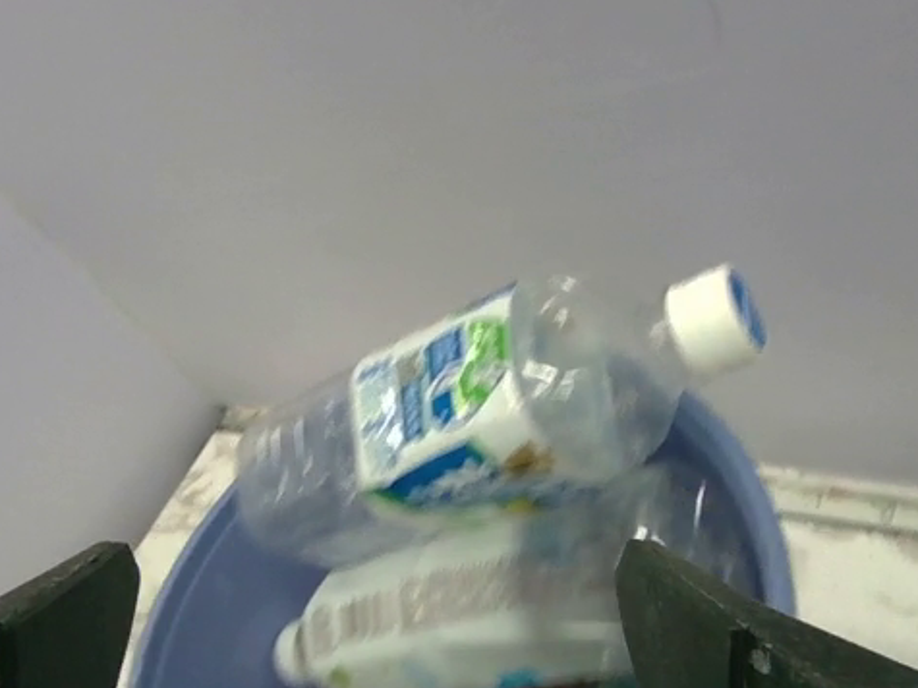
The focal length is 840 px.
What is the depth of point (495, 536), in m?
0.292
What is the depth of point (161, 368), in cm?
90.3
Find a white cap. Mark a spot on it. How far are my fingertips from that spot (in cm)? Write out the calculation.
Where the fingertips would meet: at (371, 555), depth ≈ 14.9 cm
White cap: at (714, 319), depth ≈ 23.4 cm
Forward = object depth - fingertip depth = 23.4 - 14.9 = 8.5 cm
Right of the fingertips ≈ 9.2 cm
Down from the fingertips ≈ -5.5 cm
Total distance = √(forward² + right² + down²) = √(8.5² + 9.2² + (-5.5)²) = 13.7 cm
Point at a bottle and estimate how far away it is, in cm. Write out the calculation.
Pixel: (486, 418)
Opposite edges: (452, 318), (542, 504)
Size in the image = √((542 - 452)² + (504 - 318)²) = 207 px
True size ≈ 6.7 cm
Depth = focal length × true size / size in the image = 840 × 6.7 / 207 = 27.2 cm
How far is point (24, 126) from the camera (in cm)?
64.1
